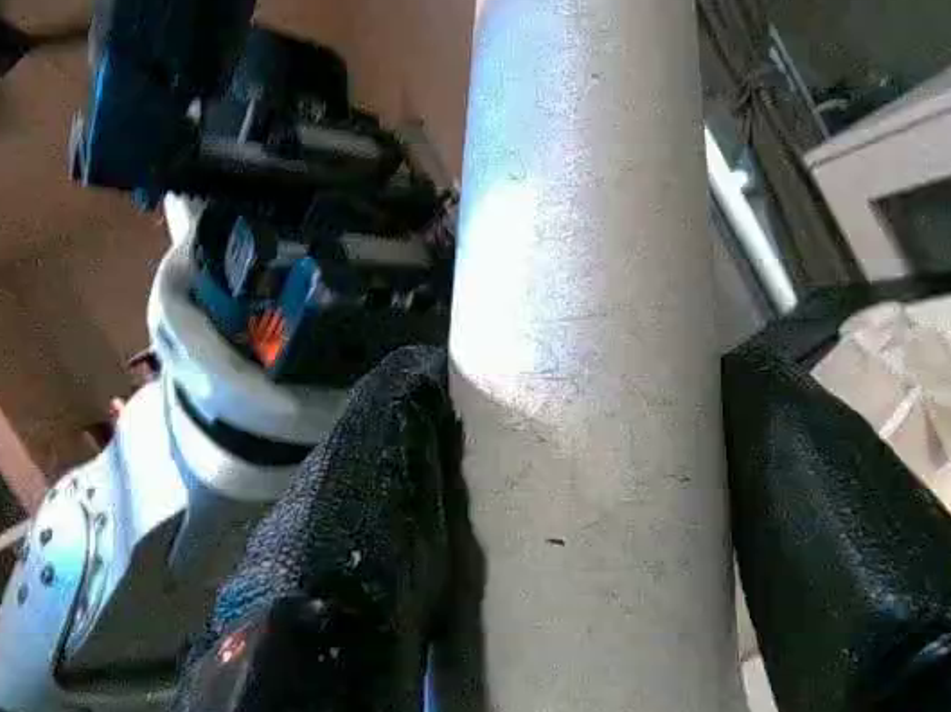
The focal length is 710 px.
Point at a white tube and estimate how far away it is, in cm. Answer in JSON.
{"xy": [583, 353], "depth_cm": 8.9}
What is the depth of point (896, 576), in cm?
6.2
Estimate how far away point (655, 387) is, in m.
0.09
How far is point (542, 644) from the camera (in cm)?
7.7
